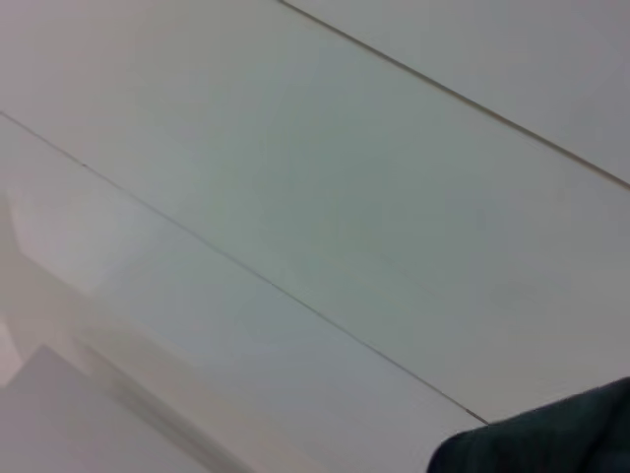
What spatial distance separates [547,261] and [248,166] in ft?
1.070

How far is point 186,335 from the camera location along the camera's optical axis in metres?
1.017

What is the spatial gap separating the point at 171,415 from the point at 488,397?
84.4cm

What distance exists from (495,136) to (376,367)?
385mm

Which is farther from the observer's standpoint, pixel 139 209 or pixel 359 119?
pixel 139 209

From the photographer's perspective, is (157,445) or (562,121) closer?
(562,121)

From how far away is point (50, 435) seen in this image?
4.482 ft

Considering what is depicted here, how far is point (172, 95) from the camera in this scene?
64.9cm

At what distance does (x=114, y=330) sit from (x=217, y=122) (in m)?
0.687

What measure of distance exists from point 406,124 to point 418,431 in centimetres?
45.9

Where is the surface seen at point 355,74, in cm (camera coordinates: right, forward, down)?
(2.9, 51.6, -14.2)

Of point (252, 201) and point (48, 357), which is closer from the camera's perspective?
point (252, 201)

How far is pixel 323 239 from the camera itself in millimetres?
673

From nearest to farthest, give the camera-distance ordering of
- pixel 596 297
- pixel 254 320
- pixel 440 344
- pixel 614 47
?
pixel 614 47 < pixel 596 297 < pixel 440 344 < pixel 254 320

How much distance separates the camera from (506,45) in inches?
17.09

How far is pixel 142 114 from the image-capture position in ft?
2.282

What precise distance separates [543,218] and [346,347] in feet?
1.150

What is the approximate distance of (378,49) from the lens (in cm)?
49.0

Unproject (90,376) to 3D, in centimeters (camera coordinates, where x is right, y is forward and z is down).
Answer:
(-55.1, 143.1, 32.9)

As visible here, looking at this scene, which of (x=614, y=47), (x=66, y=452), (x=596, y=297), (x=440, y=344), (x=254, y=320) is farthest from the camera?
(x=66, y=452)

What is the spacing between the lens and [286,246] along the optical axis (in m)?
0.716

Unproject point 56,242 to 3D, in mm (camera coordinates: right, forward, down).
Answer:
(-468, 1061, 8)

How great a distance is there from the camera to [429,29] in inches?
17.97
